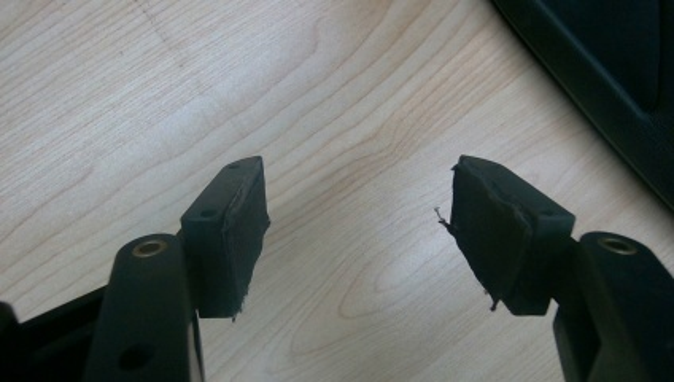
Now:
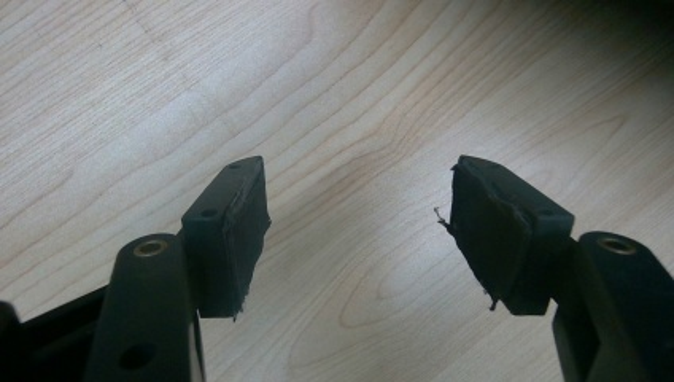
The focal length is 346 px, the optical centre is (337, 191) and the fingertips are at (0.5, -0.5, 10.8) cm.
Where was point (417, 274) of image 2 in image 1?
[412, 269]
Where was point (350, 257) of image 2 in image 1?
[349, 252]
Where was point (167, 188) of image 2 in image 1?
[180, 185]
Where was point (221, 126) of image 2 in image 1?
[232, 128]
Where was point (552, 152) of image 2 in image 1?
[539, 156]
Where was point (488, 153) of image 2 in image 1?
[482, 155]
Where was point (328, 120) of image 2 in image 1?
[330, 124]
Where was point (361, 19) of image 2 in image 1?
[362, 32]
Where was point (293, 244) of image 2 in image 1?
[295, 239]
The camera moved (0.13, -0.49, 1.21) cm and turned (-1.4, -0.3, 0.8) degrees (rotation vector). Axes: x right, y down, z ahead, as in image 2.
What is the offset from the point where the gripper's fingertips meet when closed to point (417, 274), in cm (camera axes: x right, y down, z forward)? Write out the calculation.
Match in image 1: (412, 269)
Lens distortion: small
With the camera's turn undone = (412, 269) rotated by (1.4, 0.3, -0.8) degrees = (415, 259)
Parallax in y = 259 - 274 = -15 px
Pixels from centre = 259 - 191 = 68 px
Depth = (focal length * move down - pixels from centre * move ahead) / parallax = (346 * (-0.49) - 68 * 1.21) / (-15) = (-169.54 - 82.28) / (-15) = -251.82 / (-15) = 16.8 cm
Right of the camera = (x - centre x) * depth / focal length = (417 - 337) * 16.8 / 346 = 3.9 cm
Down from the camera = (y - centre y) * depth / focal length = (274 - 191) * 16.8 / 346 = 4.0 cm
Offset = (right, down, depth) - fingertips = (3.9, 4.0, 16.8) - (0.5, -0.5, 10.8) = (3.4, 4.5, 6.0) cm
Between the fingers? no
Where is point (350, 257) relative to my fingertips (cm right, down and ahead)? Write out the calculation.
Match in image 1: (349, 252)
Lens distortion: small
With the camera's turn undone = (349, 252) rotated by (1.4, 0.3, -0.8) degrees = (352, 243)
Parallax in y = 243 - 257 = -14 px
Pixels from centre = 243 - 191 = 52 px
Depth = (focal length * move down - pixels from centre * move ahead) / parallax = (346 * (-0.49) - 52 * 1.21) / (-14) = (-169.54 - 62.92) / (-14) = -232.46 / (-14) = 16.6 cm
Right of the camera = (x - centre x) * depth / focal length = (350 - 337) * 16.6 / 346 = 0.6 cm
Down from the camera = (y - centre y) * depth / focal length = (257 - 191) * 16.6 / 346 = 3.2 cm
Offset = (right, down, depth) - fingertips = (0.6, 3.2, 16.6) - (0.5, -0.5, 10.8) = (0.1, 3.7, 5.8) cm
Between the fingers? no
